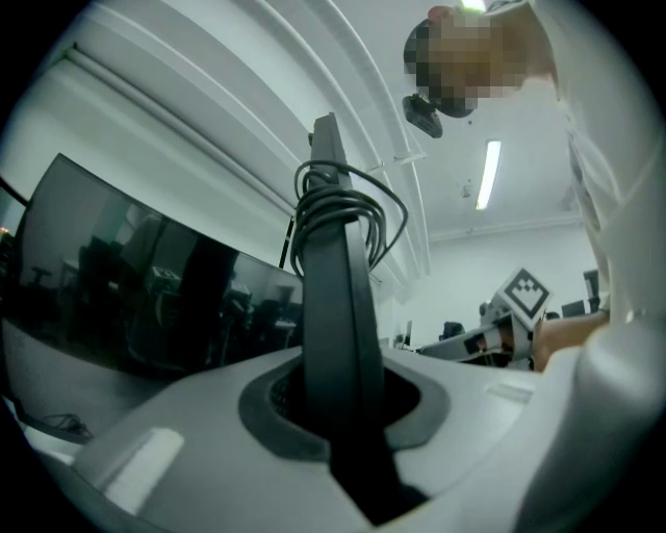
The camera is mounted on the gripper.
<question>Depth check: is the spot at column 287, row 346 in front of the spot at column 386, row 124 from the camera's point of view? Return a boolean.</question>
<answer>true</answer>
<question>Using depth, how far is the spot at column 414, row 329 from the spot at column 413, row 174?</question>
<answer>2710mm or so.</answer>
<question>If I'm looking through this camera, how far away is the spot at column 456, row 212?</question>
<answer>2384mm, roughly.</answer>
<question>closest to cam between the spot at column 413, row 174 and the spot at column 235, row 163?</question>
<answer>Going with the spot at column 235, row 163.</answer>
